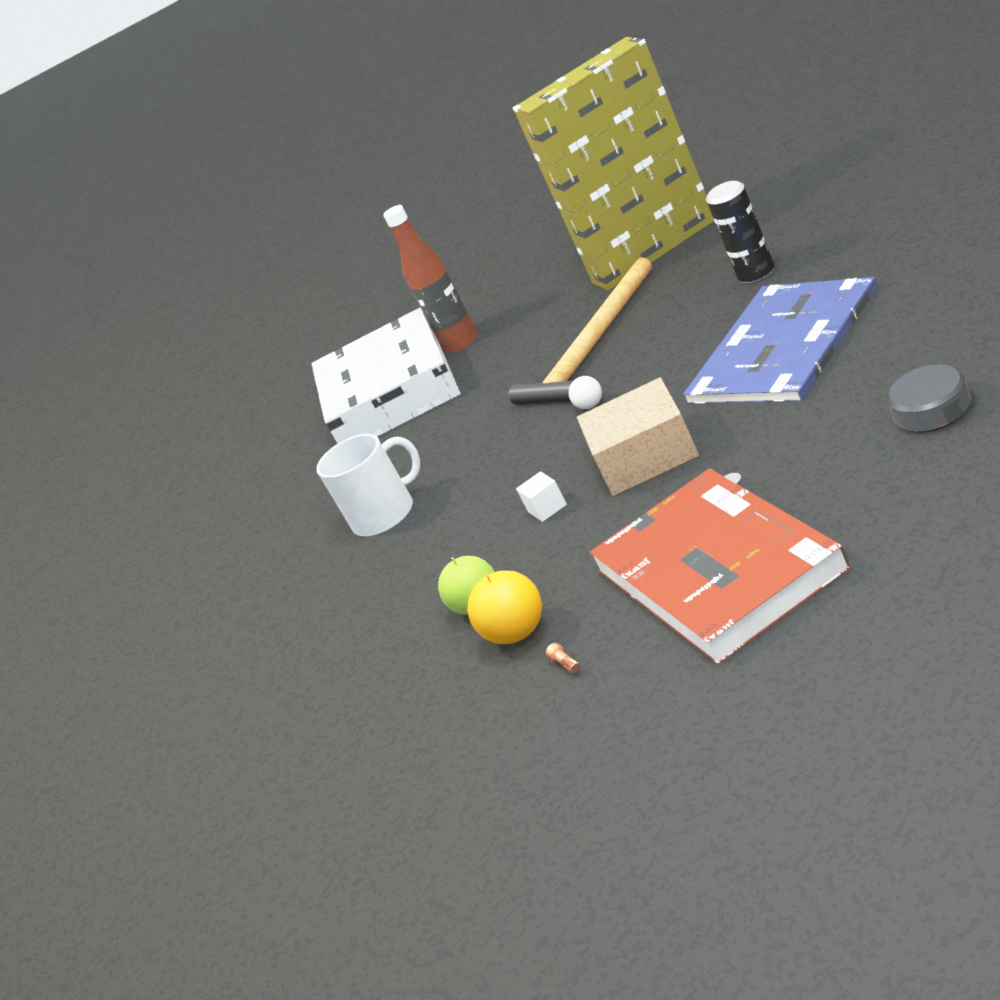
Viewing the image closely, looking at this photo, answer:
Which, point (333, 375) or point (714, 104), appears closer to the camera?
point (333, 375)

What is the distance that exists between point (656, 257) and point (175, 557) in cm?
82.8

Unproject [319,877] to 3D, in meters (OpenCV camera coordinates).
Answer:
(-0.177, 0.370, 1.521)

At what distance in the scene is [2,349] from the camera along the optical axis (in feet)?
10.93

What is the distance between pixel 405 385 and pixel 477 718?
717 mm

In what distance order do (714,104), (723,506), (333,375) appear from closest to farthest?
(723,506) < (333,375) < (714,104)

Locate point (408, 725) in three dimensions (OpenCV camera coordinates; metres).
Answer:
(-0.097, 0.240, 1.656)

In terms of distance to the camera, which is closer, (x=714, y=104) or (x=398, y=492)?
(x=398, y=492)

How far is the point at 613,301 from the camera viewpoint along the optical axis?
2.20m

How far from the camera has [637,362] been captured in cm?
208.0

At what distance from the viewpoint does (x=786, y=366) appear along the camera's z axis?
1.88 meters

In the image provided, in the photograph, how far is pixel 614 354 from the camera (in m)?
2.13

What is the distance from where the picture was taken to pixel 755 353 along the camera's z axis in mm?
1937

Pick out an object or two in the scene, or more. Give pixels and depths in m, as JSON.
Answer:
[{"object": "hammer", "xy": [582, 344], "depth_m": 2.142}, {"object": "book", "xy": [719, 563], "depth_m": 1.599}]

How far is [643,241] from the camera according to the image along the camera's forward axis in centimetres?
228.9

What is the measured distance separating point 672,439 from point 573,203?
54.5cm

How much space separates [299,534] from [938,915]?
113.2cm

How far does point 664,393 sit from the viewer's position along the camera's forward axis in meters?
1.85
